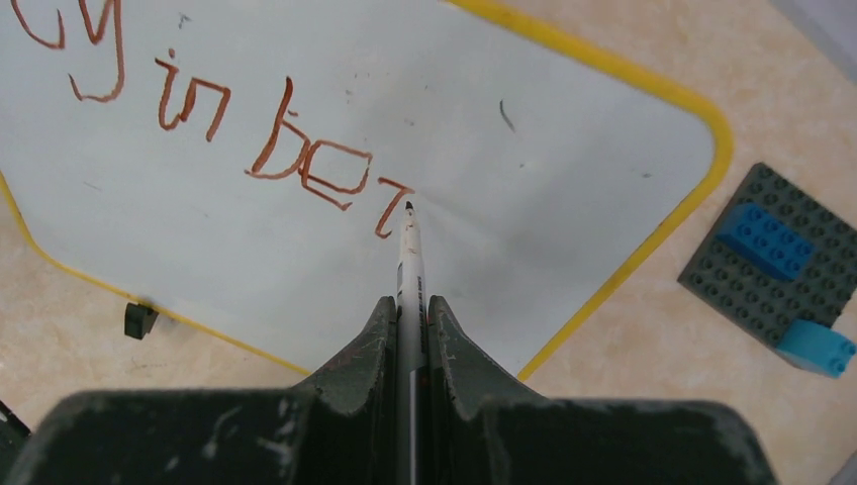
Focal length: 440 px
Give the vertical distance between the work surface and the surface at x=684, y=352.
It's 0.0 cm up.
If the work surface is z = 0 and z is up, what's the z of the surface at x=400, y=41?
Its height is 21.1 cm.
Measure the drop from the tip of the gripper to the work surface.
I'd estimate 21.5 cm.
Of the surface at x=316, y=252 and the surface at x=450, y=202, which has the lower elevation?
It's the surface at x=316, y=252.
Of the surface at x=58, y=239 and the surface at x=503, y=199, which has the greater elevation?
The surface at x=503, y=199 is higher.
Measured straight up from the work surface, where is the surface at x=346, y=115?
It's 18.4 cm up.
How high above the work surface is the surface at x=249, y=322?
It's 5.4 cm up.
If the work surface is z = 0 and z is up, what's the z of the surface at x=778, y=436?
It's 0.0 cm up.
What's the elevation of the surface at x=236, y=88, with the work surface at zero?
Its height is 17.8 cm.
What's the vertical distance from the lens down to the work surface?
The camera is at 36.4 cm.
